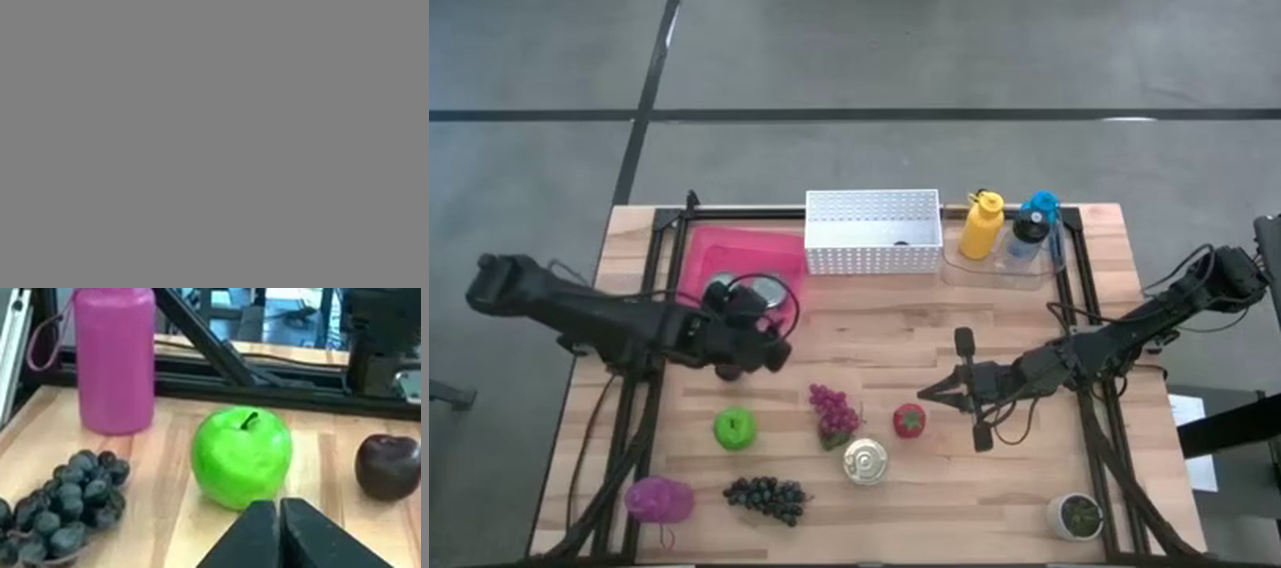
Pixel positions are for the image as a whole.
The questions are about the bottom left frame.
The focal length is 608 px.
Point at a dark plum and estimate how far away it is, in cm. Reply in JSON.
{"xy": [388, 465], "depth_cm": 48.8}
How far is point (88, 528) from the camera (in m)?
0.437
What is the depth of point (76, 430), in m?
0.582
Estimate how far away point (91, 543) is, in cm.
44.1
